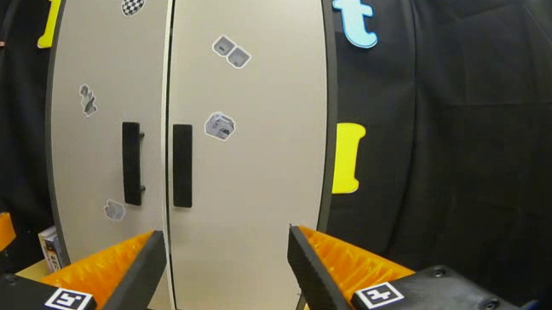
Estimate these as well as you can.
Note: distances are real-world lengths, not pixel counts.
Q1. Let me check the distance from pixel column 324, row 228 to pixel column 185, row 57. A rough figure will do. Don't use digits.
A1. Four hundred three millimetres

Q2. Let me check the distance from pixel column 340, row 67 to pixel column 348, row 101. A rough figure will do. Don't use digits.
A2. One hundred sixty-five millimetres

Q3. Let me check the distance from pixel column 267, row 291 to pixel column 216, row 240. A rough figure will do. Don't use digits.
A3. One hundred seventy-four millimetres

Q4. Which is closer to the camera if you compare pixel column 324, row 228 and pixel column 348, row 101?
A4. Pixel column 324, row 228

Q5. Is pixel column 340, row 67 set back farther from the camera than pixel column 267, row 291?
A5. Yes

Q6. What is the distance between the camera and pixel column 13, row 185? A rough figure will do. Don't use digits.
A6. Seven hundred fifty-nine millimetres

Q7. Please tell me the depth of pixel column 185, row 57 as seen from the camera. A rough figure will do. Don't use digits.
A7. Three hundred eighty-one millimetres

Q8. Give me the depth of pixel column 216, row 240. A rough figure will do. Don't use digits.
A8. Four hundred forty-two millimetres

